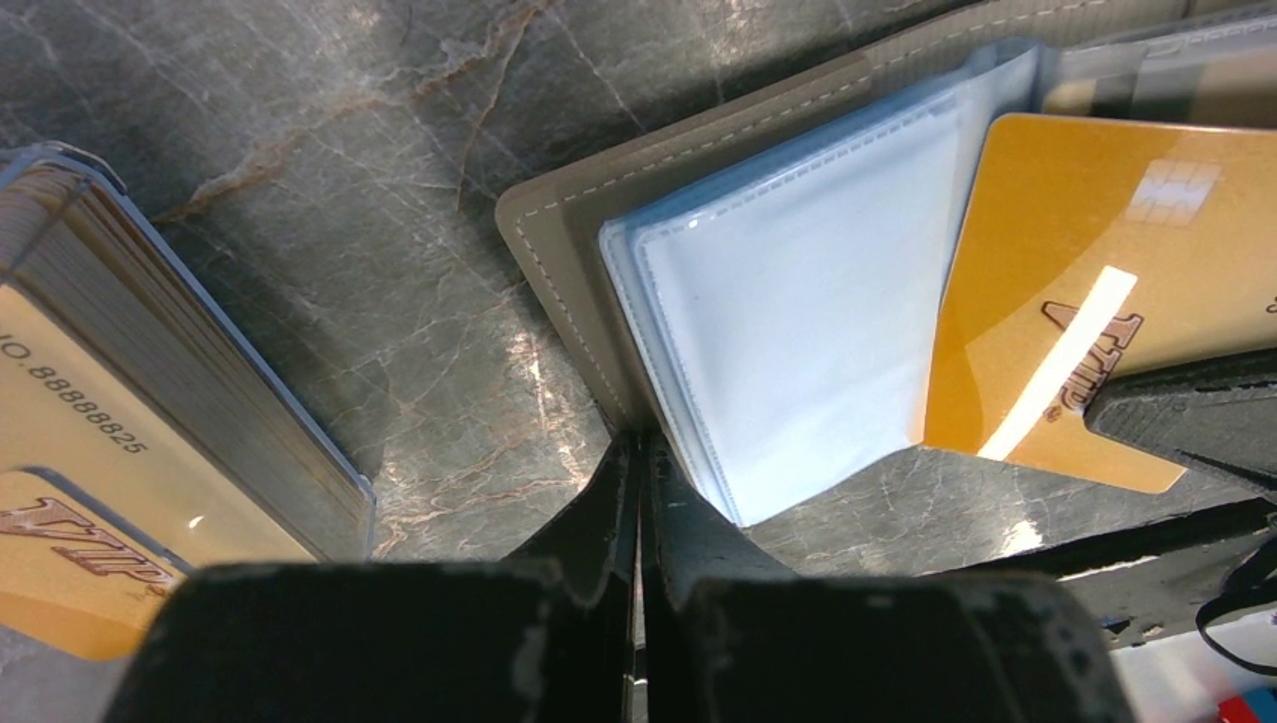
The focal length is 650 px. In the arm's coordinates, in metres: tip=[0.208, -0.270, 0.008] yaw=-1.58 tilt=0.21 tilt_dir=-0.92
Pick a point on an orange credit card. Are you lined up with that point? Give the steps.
Orange credit card: pixel (1115, 279)
Spot straight below the gripper: (638, 435)
Gap right in the image ≈ 0.077 m
Gap up in the image ≈ 0.053 m
Image right, in the arm's axes = (cos(yaw), sin(yaw)) = (cos(-1.58), sin(-1.58)) = (-0.009, -1.000)
Image up, in the arm's axes = (-sin(yaw), cos(yaw)) = (1.000, -0.009)
Move = gap right · image right + gap up · image up = 0.077 · (-0.009, -1.000) + 0.053 · (1.000, -0.009) = (0.052, -0.077) m
Target = tip + move = (0.208, -0.270) + (0.052, -0.077) = (0.260, -0.347) m
Length of the move = √(0.052² + (-0.077)²) = 0.093 m
Lined up (within 0.02 m)? 0.093 ≥ 0.02, so no
